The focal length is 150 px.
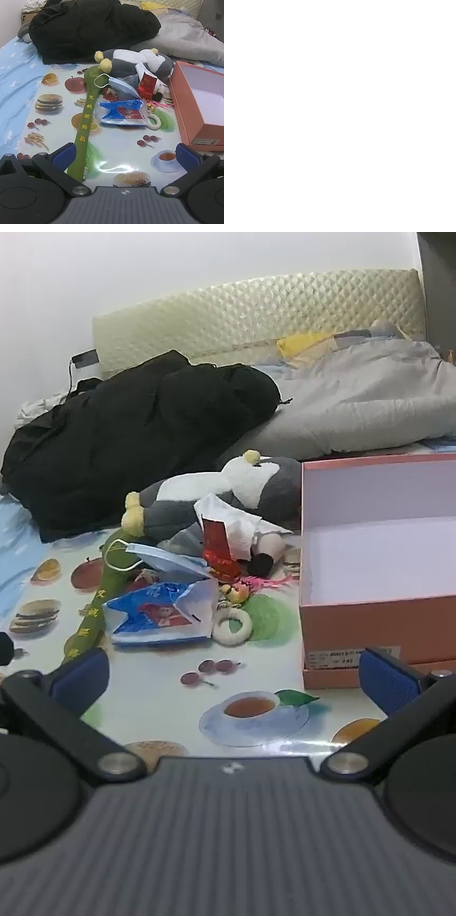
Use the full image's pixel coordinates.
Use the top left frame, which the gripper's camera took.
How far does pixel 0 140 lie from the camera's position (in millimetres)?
358

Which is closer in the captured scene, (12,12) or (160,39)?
(160,39)

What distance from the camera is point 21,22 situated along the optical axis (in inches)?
58.10

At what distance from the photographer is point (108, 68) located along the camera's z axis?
0.520m

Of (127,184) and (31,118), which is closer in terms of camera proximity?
(127,184)

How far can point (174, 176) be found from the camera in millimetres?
354

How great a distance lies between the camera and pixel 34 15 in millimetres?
1425

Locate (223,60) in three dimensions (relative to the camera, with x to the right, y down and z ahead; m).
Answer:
(0.765, -0.359, 0.825)

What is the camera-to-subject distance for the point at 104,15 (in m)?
0.655

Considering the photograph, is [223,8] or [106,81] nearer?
[106,81]

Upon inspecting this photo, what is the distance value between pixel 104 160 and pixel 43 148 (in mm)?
164

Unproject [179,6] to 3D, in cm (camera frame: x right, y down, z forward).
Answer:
(84.3, -137.5, 152.6)

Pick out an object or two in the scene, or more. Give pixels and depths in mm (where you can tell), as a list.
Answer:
- food-print mat (118, 143): 412 mm
- black coat (94, 26): 639 mm
- blue face mask (120, 86): 475 mm
- grey duvet (189, 39)
- long green fabric massage bat (85, 119): 423 mm
- white ring (154, 121)

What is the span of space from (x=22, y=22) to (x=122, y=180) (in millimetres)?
2057

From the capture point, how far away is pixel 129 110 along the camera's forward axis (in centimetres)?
43.9

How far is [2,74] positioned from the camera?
1.845 ft

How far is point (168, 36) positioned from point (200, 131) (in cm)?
65.4

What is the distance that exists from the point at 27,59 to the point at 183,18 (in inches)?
55.62
